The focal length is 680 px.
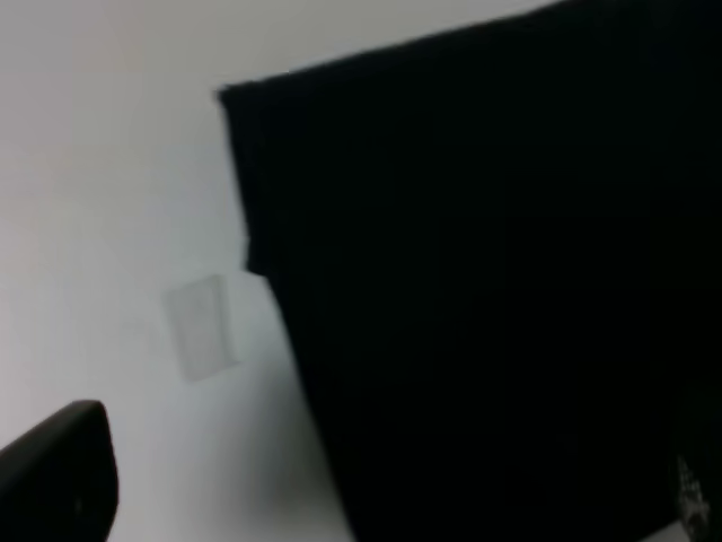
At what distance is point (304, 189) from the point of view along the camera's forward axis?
210 millimetres

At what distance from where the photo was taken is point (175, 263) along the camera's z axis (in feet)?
0.664

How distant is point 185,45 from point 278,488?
0.453 ft

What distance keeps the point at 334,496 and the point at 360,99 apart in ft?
0.400

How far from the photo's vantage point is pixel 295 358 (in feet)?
0.679

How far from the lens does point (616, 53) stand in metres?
0.237

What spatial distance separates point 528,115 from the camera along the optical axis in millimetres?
228

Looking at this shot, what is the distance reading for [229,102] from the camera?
8.31 inches

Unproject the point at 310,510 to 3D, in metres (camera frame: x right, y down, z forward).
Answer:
(-0.015, 0.072, 0.205)

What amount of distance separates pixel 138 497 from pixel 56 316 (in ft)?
0.183

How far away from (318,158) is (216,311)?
0.056 meters

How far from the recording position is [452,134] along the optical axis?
0.222m

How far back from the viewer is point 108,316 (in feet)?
0.647

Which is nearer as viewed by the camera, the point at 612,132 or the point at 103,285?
the point at 103,285

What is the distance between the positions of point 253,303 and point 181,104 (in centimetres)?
6.5

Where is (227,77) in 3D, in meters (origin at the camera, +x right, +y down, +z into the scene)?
(-0.041, -0.059, 0.216)

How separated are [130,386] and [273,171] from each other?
76 millimetres

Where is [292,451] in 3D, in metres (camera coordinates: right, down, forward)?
(-0.020, 0.055, 0.206)

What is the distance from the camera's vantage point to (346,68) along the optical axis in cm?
22.1
